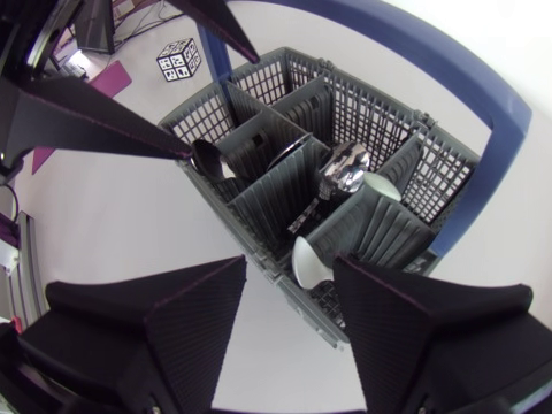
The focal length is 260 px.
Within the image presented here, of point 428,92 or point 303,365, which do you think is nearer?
point 303,365

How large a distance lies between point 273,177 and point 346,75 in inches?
4.30

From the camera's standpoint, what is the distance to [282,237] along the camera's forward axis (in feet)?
0.742

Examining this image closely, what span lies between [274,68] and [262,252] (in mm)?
192

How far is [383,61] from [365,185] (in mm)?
370

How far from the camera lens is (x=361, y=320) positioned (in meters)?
0.075

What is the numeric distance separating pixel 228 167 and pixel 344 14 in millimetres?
144

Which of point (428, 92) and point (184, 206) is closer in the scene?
point (184, 206)

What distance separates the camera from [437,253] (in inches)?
4.45

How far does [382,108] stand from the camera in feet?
0.596

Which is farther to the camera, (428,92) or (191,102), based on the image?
(428,92)

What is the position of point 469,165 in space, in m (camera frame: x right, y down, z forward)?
(0.132, -0.027, 0.141)

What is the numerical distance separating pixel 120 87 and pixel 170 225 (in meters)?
0.431

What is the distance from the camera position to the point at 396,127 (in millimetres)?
184

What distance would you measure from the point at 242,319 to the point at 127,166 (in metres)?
0.288

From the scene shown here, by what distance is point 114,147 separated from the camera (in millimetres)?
81

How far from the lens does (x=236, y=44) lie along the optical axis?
8.1 centimetres

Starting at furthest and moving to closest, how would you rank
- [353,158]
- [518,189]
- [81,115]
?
[518,189] > [353,158] > [81,115]

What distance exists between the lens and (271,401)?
190 mm

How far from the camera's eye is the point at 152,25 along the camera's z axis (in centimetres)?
69.7

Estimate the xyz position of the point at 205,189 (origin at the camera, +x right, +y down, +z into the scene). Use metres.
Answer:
(-0.045, -0.011, 0.163)

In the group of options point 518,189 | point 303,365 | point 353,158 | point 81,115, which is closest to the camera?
point 81,115

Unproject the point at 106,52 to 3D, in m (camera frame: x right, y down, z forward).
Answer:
(-0.579, -0.501, 0.622)
